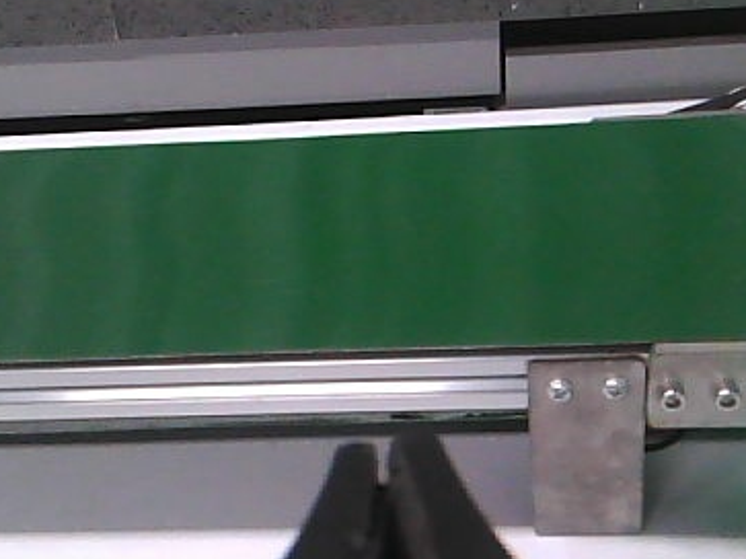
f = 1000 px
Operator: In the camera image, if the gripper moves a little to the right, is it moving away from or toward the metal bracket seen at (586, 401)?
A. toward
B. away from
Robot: A
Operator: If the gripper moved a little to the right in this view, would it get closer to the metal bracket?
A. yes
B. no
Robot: A
